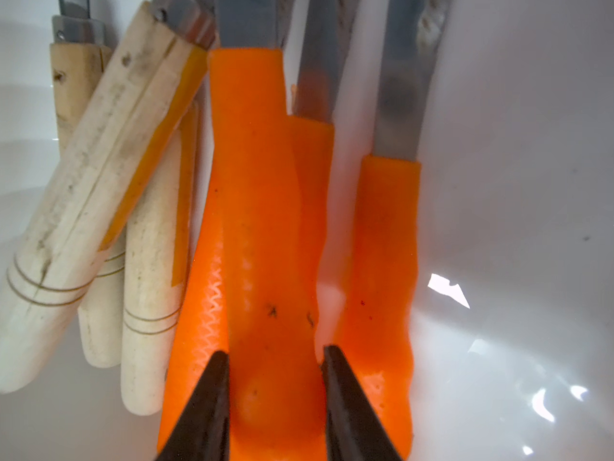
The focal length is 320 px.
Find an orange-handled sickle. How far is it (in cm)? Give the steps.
Location: (371, 334)
Edge pixels: (345, 305), (410, 307)
Apparent span = √((410 − 345)² + (307 − 305)²) = 65 px
Physical span ≈ 1.9 cm
Depth = focal length × physical span / apparent span = 320 × 1.9 / 65 = 9.4 cm
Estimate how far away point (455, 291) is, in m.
0.101
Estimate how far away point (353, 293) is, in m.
0.100
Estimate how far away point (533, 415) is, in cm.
10.0
